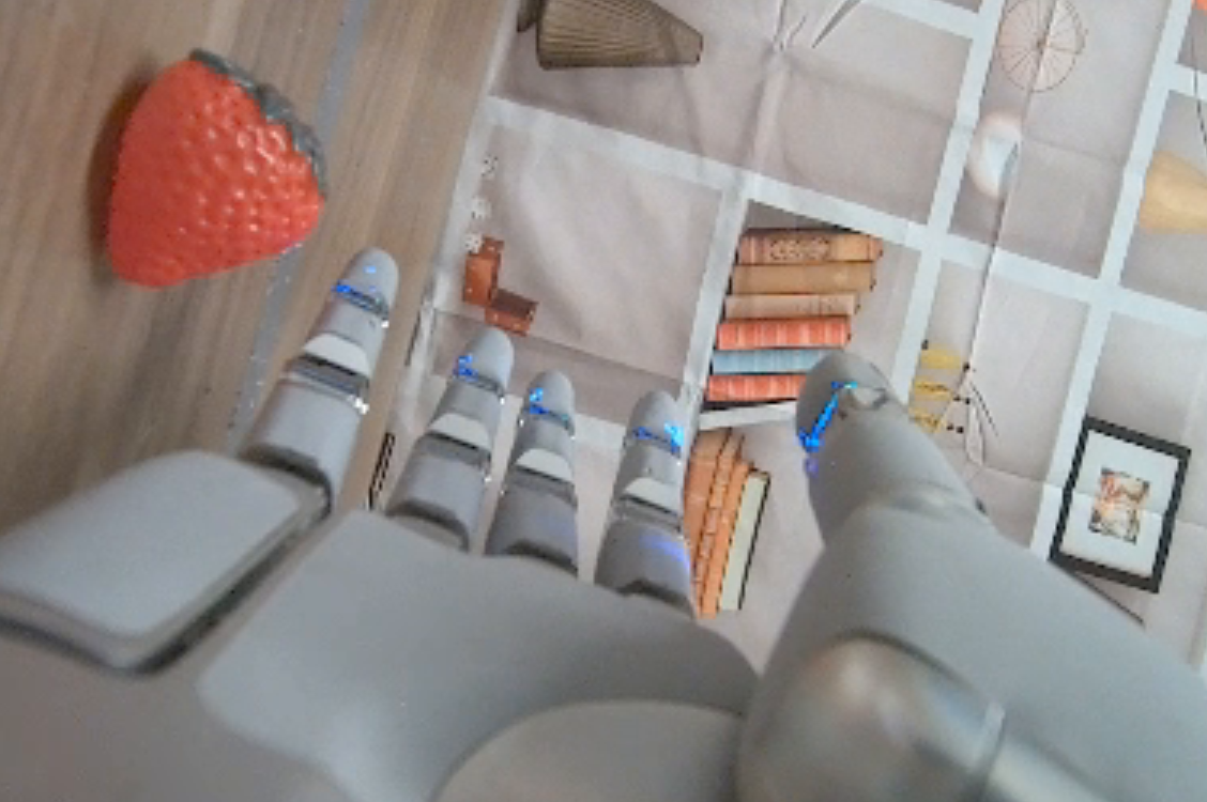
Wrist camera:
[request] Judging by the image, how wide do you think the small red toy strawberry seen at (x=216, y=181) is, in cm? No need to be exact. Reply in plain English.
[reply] The real-world width of the small red toy strawberry seen at (x=216, y=181) is close to 4 cm.
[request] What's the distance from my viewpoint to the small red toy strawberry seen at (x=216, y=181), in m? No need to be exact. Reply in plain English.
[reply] The small red toy strawberry seen at (x=216, y=181) is at a depth of 0.15 m.
